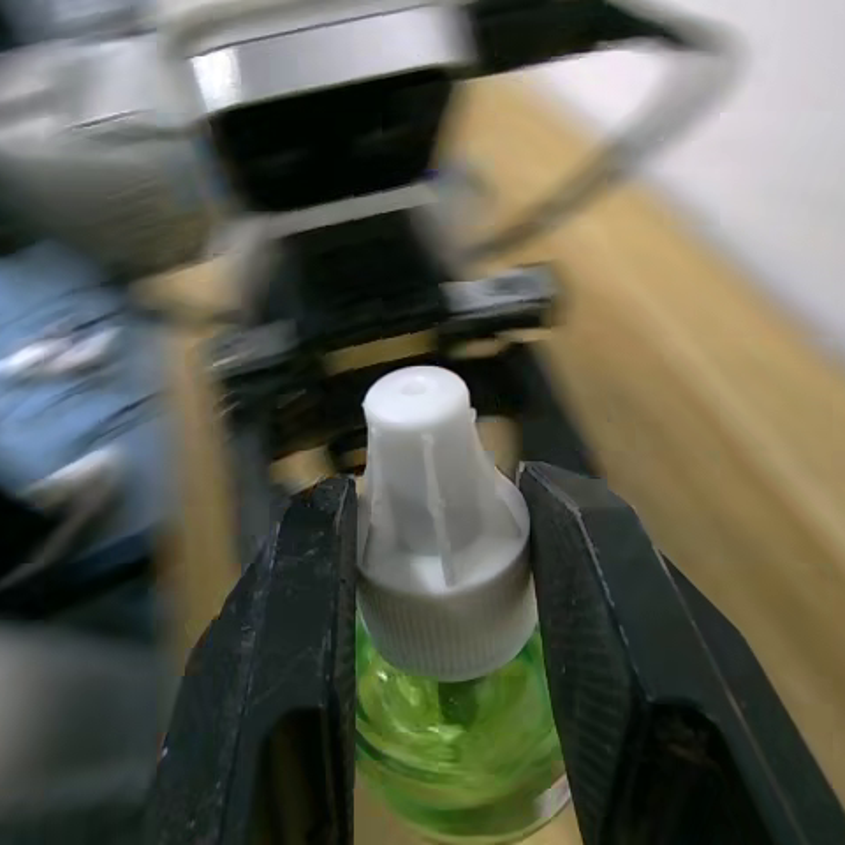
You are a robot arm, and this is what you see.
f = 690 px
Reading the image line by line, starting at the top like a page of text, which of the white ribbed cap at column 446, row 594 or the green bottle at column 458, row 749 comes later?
the green bottle
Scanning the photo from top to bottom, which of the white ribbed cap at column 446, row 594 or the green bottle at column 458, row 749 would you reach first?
the white ribbed cap
